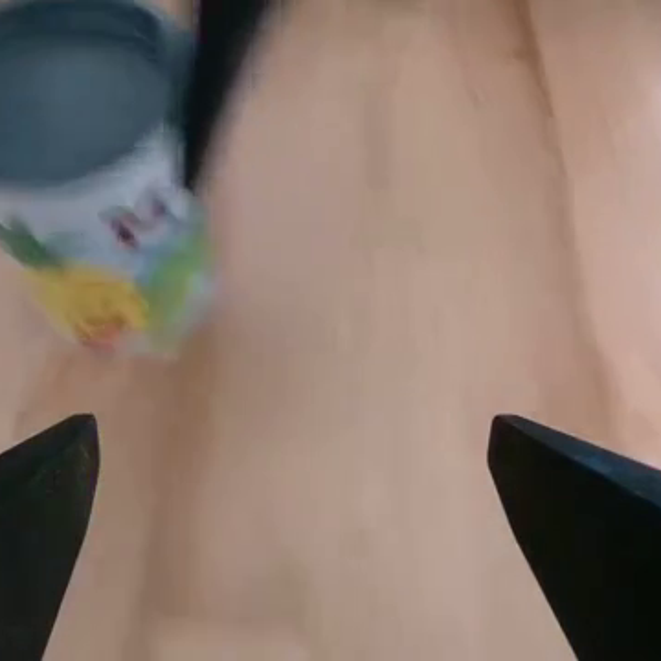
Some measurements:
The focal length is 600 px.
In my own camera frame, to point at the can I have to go up.
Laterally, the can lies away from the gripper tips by 2.4 inches left.
